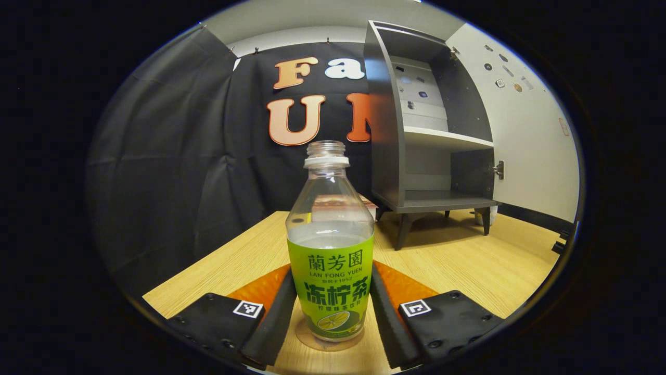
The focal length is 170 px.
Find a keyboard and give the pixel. not visible
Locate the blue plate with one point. not in view
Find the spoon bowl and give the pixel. spoon bowl not found
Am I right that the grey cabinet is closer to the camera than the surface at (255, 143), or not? yep
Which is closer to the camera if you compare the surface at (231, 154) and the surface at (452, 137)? the surface at (452, 137)
